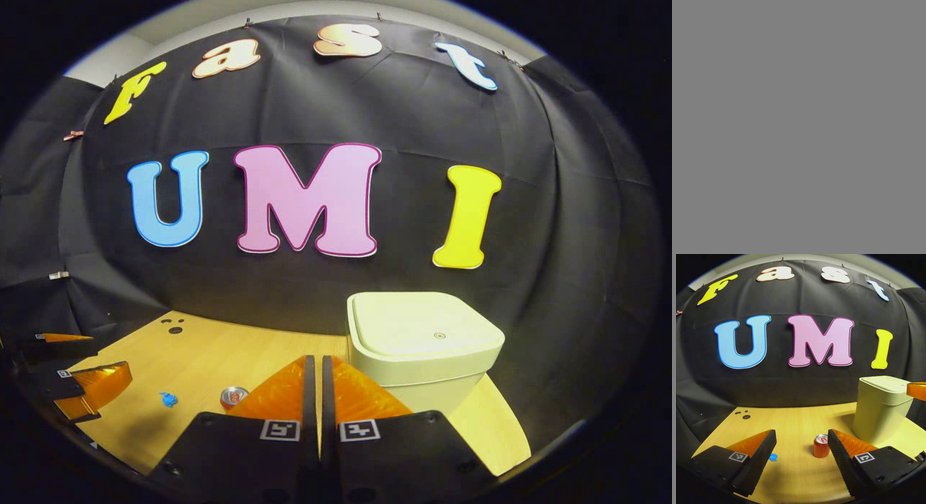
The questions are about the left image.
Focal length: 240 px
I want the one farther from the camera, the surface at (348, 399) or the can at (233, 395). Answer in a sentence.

The more distant is the can at (233, 395).

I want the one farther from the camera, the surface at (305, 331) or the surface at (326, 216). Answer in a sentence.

The more distant is the surface at (305, 331).

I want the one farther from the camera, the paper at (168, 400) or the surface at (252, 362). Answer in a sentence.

The more distant is the surface at (252, 362).

